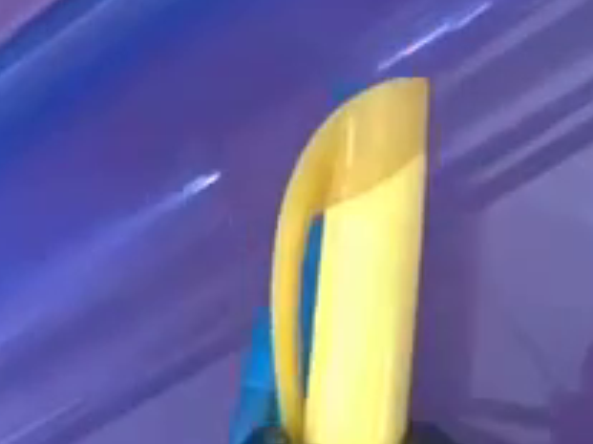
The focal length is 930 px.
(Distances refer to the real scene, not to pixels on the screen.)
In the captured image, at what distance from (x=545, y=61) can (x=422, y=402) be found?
0.04 m

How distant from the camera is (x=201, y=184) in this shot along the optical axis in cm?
13.3

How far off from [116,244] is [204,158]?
18mm

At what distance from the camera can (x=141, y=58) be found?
0.443 feet

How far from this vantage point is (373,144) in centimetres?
10.1

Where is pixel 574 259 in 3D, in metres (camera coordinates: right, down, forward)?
(0.033, 0.005, 0.112)

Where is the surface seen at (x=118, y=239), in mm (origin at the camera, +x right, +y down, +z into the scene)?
(-26, 3, 136)

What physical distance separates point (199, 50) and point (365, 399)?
6.0cm

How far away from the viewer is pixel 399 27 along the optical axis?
0.13m

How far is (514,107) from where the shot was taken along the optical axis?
0.12 metres

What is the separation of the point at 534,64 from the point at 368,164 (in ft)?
0.10

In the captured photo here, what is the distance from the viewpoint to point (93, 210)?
0.14m

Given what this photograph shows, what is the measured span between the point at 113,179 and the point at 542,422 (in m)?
0.07

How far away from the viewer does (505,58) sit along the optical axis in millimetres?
121

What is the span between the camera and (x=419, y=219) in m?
0.10

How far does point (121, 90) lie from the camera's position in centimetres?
13.6

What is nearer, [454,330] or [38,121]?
[454,330]

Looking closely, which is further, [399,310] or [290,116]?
[290,116]

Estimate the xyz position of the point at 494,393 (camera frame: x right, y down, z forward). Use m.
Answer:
(0.024, 0.021, 0.112)
